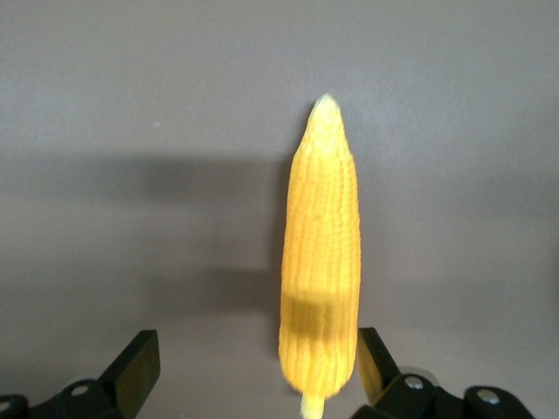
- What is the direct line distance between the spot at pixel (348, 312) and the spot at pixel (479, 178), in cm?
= 12.6
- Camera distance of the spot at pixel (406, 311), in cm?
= 23.9
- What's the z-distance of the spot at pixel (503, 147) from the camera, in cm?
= 21.8
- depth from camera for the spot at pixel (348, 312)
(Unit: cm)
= 19.0
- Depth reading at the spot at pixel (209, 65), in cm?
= 21.0
